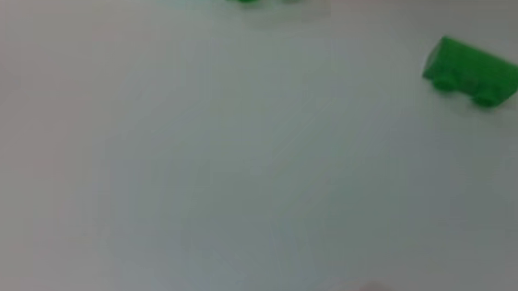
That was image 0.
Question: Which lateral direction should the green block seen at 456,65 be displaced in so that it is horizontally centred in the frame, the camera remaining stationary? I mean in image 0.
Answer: Left

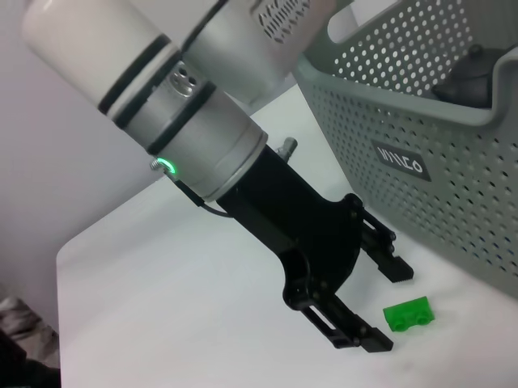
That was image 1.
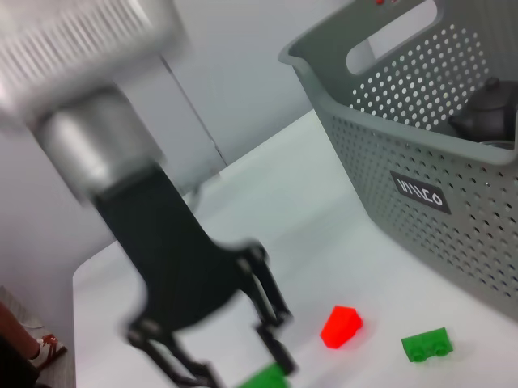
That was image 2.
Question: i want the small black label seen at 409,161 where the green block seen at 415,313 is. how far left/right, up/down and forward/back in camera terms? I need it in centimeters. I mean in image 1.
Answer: Right: 1.1 cm, down: 10.3 cm, forward: 2.6 cm

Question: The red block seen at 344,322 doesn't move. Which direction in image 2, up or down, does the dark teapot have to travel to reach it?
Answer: Down

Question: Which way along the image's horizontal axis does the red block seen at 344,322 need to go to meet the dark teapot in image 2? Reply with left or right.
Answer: Right

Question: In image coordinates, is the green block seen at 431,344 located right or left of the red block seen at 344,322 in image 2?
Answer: Right

